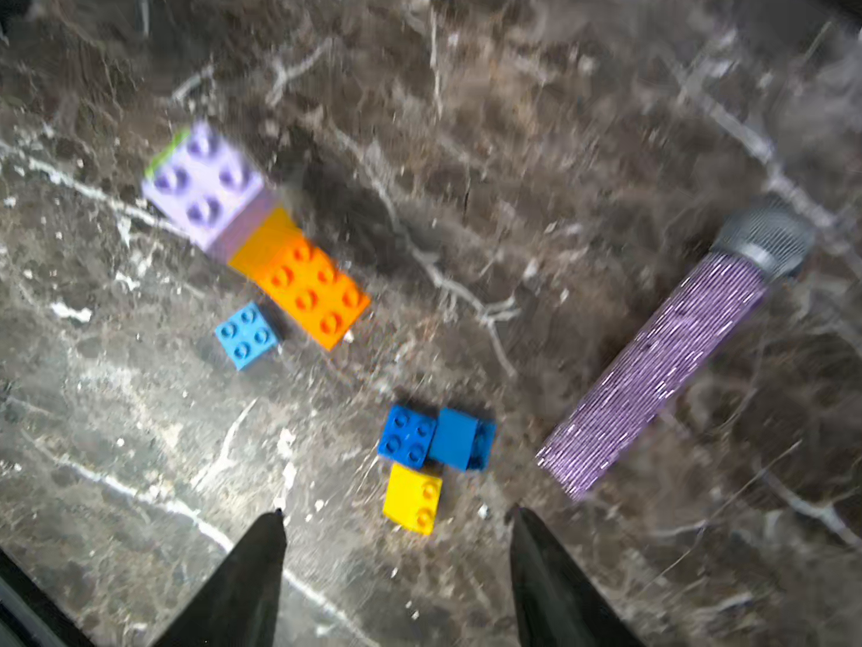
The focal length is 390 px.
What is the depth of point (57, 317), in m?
0.287
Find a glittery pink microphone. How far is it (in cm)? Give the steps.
Pixel: (665, 359)
Endpoints: (548, 471), (794, 211)
Span in the image = sqrt((794 - 548)**2 + (471 - 211)**2) = 358 px
Physical span ~ 22.8 cm
Depth = focal length * physical span / span in the image = 390 * 22.8 / 358 = 24.8 cm
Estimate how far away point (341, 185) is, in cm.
30.3
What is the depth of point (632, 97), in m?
0.316
